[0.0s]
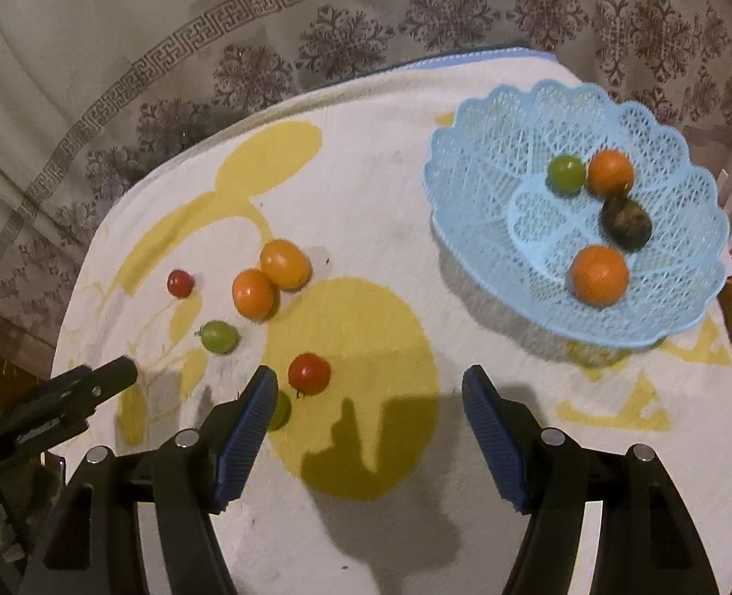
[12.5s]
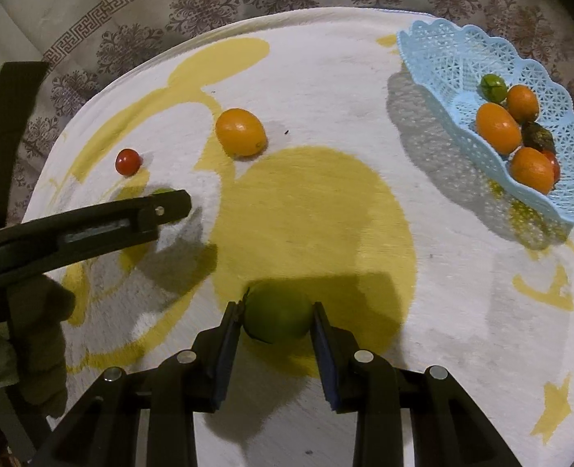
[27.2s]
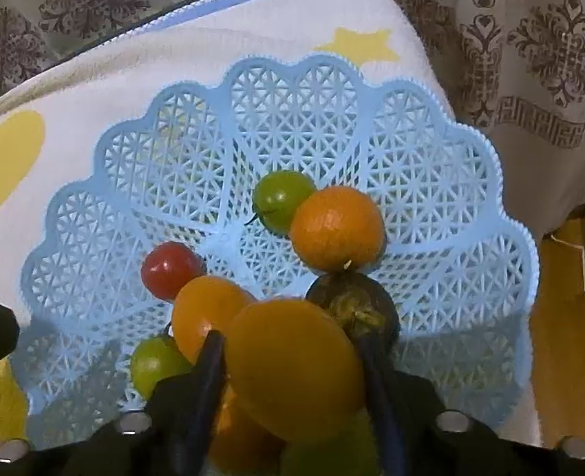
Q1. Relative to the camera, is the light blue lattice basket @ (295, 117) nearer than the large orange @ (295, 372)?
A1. no

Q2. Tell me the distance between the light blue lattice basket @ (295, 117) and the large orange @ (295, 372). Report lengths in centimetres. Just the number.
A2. 13.7

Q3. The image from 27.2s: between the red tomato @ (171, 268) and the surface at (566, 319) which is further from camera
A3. surface at (566, 319)

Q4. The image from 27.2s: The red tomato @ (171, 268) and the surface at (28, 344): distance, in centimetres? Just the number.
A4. 7.8

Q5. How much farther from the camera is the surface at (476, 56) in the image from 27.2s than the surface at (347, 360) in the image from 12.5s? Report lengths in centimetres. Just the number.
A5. 27.6

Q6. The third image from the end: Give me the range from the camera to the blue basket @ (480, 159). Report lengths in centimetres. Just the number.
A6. 22.5

